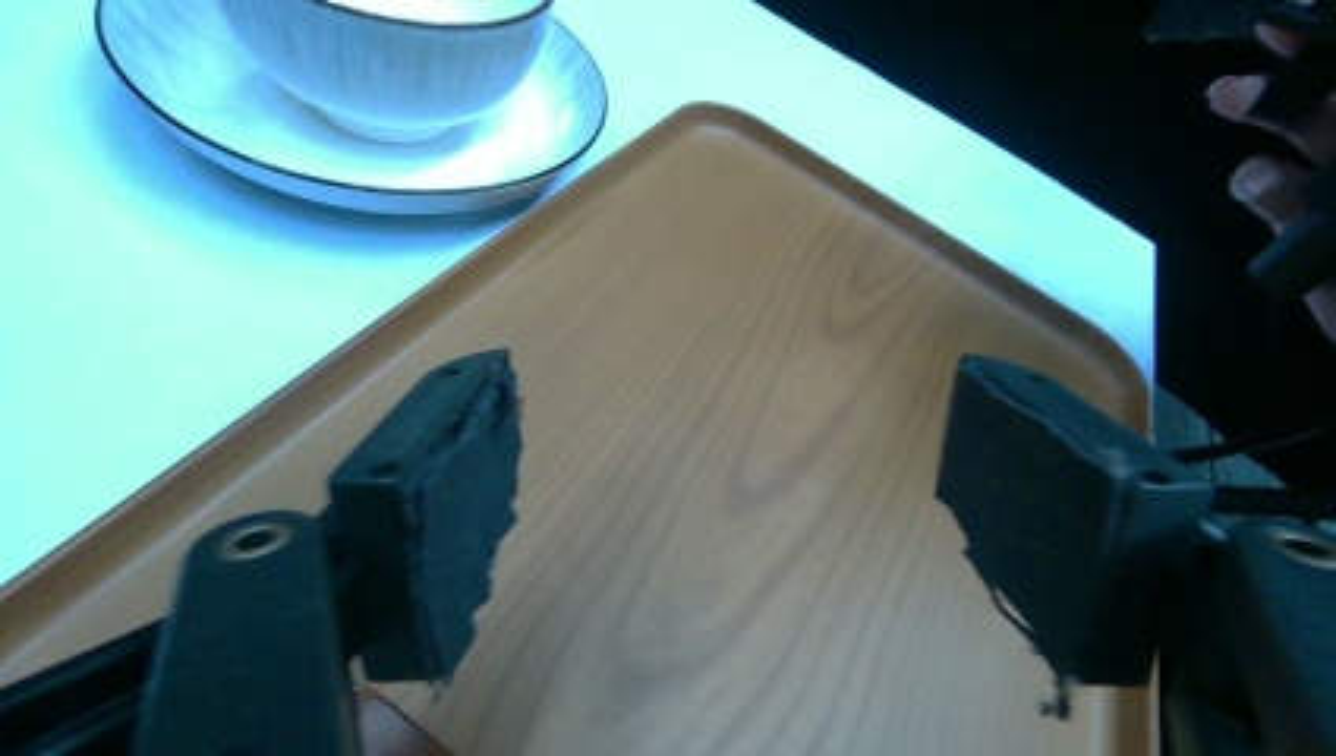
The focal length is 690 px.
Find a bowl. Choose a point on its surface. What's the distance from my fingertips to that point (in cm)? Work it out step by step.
Where the fingertips would meet: pixel (726, 424), depth ≈ 11.4 cm
Bowl: pixel (401, 67), depth ≈ 21.7 cm
Forward = object depth - fingertip depth = 21.7 - 11.4 = 10.3 cm
Right of the fingertips ≈ -9.5 cm
Down from the fingertips ≈ -10.7 cm
Total distance = sqrt(forward^2 + right^2 + down^2) = sqrt(10.3^2 + (-9.5)^2 + (-10.7)^2) = 17.6 cm
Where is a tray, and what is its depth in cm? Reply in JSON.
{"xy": [738, 609], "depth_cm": 19.9}
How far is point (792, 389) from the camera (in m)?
0.262
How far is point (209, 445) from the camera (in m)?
0.170
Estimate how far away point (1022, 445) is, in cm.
8.3
